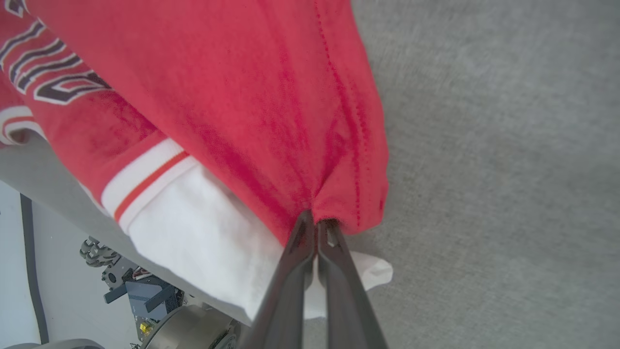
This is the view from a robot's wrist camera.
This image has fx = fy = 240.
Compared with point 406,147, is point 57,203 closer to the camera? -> no
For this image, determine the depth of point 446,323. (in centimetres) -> 12.6 centimeters
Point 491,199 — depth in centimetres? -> 10.5 centimeters
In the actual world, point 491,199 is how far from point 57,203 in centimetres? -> 32.0 centimeters
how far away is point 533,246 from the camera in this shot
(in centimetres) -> 10.5 centimeters
